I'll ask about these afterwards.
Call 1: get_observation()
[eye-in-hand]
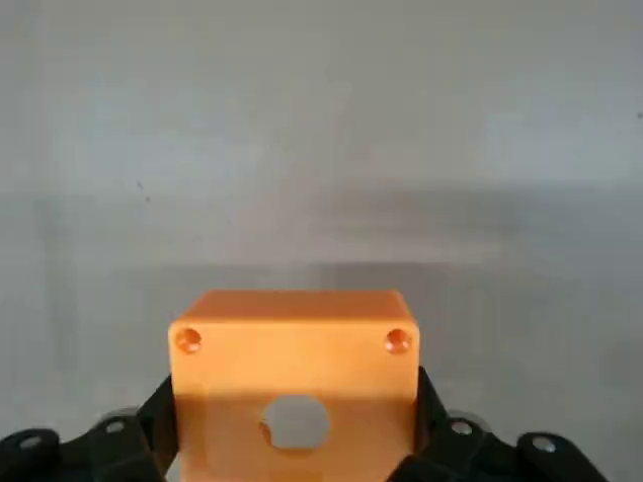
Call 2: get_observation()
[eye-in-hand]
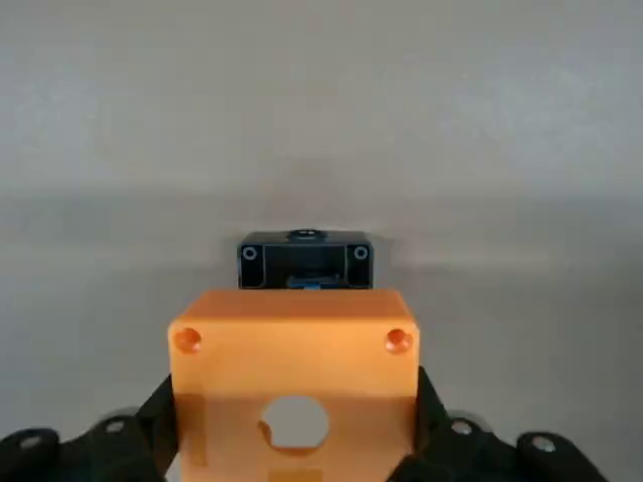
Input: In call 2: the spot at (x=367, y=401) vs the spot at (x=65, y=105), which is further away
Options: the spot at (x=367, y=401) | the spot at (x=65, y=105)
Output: the spot at (x=65, y=105)
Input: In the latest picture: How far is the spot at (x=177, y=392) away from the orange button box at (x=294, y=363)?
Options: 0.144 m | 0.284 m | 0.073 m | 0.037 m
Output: 0.037 m
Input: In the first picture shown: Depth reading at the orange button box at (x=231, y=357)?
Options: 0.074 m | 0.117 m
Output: 0.117 m
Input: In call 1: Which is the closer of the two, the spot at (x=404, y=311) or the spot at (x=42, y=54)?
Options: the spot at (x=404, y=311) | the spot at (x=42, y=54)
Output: the spot at (x=404, y=311)
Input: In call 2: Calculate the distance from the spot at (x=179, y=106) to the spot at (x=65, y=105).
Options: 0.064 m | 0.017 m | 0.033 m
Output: 0.064 m
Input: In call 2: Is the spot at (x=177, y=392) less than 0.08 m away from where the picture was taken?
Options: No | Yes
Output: No
